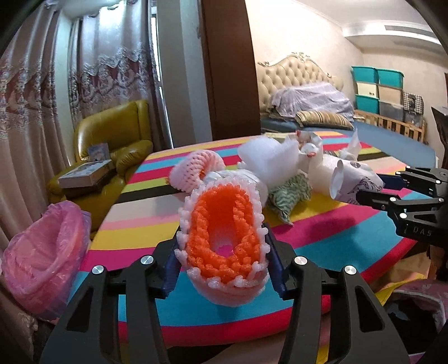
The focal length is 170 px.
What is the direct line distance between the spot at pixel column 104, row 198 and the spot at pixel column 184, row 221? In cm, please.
102.3 centimeters.
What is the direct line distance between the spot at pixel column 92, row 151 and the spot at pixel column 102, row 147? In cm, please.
12.0 centimeters.
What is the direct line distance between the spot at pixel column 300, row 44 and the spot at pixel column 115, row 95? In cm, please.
265.0 centimeters.
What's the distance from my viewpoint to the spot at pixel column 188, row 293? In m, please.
0.141 meters.
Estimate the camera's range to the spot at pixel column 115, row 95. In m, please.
1.388 meters.
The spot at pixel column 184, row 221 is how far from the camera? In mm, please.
97 millimeters.
